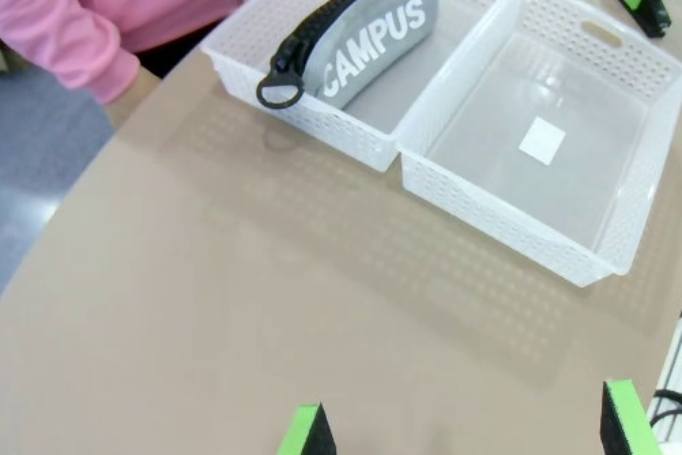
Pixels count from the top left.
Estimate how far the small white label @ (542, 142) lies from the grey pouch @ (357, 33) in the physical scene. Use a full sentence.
Measured point to point, the grey pouch @ (357, 33) and the small white label @ (542, 142) are 21.6 centimetres apart.

